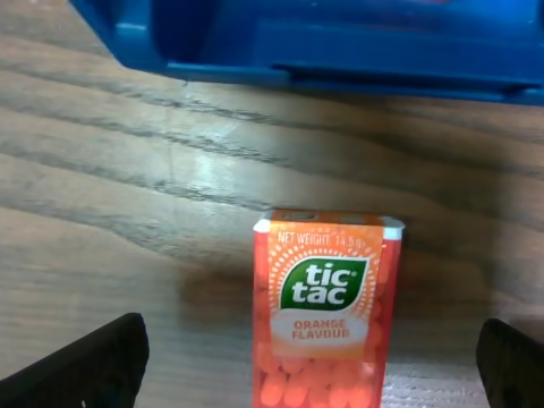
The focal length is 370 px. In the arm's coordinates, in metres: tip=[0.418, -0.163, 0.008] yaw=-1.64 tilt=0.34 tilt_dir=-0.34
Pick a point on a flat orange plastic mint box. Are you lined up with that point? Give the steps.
Flat orange plastic mint box: pixel (323, 312)
Where the gripper would land: (305, 337)
Offset right in the picture ≈ 0.005 m
Offset up in the picture ≈ 0.007 m
Picture right, in the arm's axes = (cos(yaw), sin(yaw)) = (cos(-1.64), sin(-1.64)) = (-0.069, -0.998)
Picture up, in the arm's axes = (-sin(yaw), cos(yaw)) = (0.998, -0.069)
Move = offset right * picture right + offset up * picture up = 0.005 * (-0.069, -0.998) + 0.007 * (0.998, -0.069) = (0.007, -0.005) m
New position = tip + move = (0.418, -0.163) + (0.007, -0.005) = (0.425, -0.168) m
Distance to move = sqrt(0.007^2 + (-0.005)^2) = 0.009 m
Lined up (within 0.02 m)? 0.009 < 0.02, so yes
